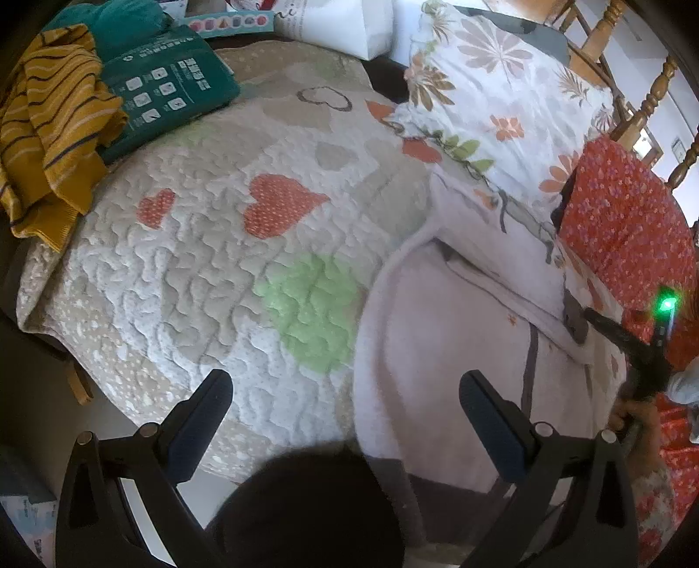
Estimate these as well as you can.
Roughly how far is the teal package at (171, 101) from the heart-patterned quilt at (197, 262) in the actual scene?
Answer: around 24.6cm
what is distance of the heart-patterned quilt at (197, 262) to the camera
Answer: around 19.6cm
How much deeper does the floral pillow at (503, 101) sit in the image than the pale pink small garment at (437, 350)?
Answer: around 12.7cm
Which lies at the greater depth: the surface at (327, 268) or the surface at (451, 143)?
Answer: the surface at (451, 143)
